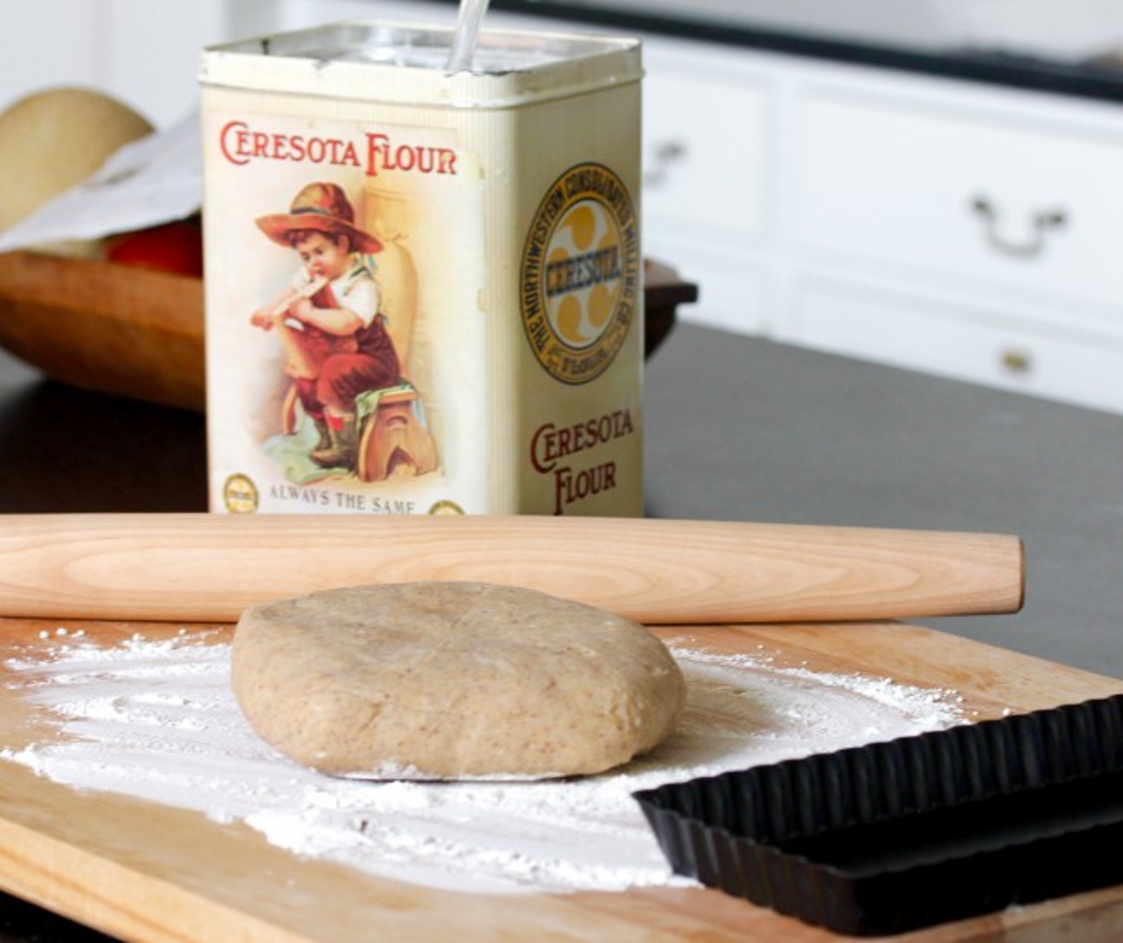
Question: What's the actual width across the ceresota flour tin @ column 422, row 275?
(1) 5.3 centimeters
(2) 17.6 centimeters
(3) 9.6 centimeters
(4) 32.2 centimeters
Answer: (2)

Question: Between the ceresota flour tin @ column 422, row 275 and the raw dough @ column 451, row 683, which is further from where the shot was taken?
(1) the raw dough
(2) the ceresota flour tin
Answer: (2)

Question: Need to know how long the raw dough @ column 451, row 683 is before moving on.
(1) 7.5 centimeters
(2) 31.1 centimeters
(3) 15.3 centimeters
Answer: (3)

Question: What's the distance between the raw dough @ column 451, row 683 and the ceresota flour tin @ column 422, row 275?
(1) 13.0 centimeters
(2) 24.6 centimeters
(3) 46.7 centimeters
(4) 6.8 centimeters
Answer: (2)

